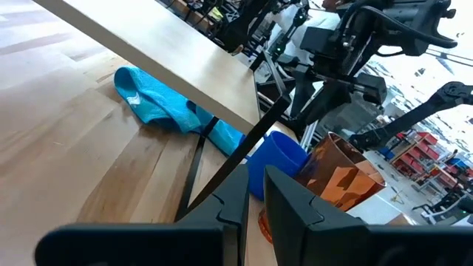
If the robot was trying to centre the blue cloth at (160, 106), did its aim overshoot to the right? yes
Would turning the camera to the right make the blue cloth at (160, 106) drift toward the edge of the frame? yes
